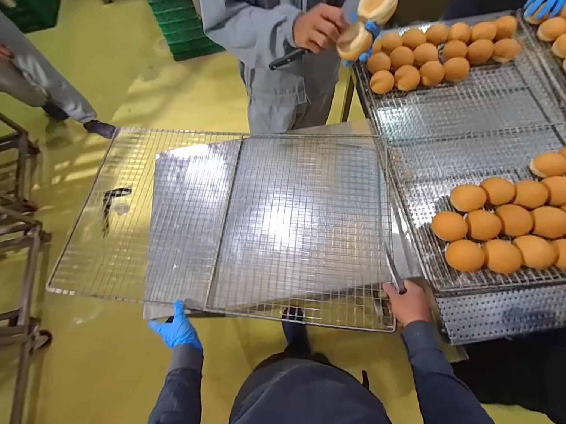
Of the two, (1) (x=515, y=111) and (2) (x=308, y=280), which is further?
(1) (x=515, y=111)

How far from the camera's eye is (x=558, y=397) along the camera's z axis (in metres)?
0.552

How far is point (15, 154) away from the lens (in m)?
1.673

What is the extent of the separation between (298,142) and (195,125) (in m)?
1.420

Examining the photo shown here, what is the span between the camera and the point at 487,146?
77.0cm

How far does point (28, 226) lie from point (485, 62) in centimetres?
227.4

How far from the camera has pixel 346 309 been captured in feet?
1.949

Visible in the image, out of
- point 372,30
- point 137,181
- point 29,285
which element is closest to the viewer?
point 372,30

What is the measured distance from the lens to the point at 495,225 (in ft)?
1.988

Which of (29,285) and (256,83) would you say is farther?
(29,285)

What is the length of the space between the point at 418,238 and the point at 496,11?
43.25 inches

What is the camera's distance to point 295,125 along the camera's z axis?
1.017m

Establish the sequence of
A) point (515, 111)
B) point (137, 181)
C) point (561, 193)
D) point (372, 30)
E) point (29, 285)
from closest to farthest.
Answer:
point (372, 30), point (561, 193), point (515, 111), point (137, 181), point (29, 285)

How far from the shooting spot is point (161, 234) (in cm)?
71.5

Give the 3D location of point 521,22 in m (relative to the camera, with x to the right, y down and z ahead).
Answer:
(0.865, -0.687, 0.935)

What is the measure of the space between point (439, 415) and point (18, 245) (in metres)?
1.951

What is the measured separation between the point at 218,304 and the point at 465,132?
87.5 cm

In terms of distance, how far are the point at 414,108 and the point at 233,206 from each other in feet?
2.172

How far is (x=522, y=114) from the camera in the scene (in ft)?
2.615

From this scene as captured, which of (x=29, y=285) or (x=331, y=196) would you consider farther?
(x=29, y=285)

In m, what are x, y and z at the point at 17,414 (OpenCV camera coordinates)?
(-1.164, 0.891, 1.130)

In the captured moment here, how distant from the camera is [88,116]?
5.988 feet

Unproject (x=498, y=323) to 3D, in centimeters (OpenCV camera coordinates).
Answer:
(48.5, 25.3, 58.1)
